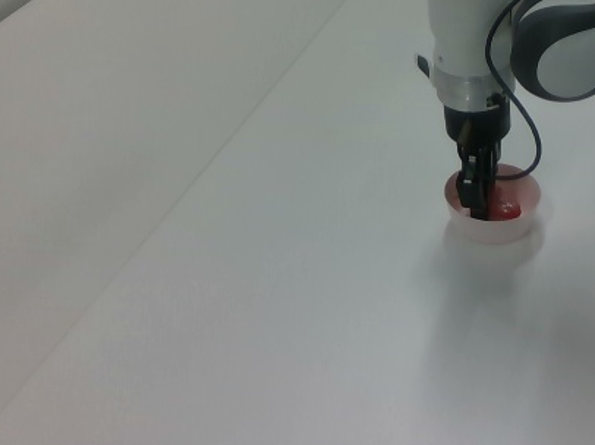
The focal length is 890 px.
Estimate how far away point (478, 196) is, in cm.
101.1
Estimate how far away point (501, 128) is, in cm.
98.7
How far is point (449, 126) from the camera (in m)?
1.000
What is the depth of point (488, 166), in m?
1.027
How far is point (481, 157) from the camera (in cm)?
100.5
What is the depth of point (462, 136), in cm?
99.2
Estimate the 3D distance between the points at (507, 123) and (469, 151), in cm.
5.2
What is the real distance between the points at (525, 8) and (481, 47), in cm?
7.0
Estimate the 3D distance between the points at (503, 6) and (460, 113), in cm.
14.0
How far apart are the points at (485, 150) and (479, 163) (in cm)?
2.4
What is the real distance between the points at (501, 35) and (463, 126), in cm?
11.9
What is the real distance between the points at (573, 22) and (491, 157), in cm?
25.5
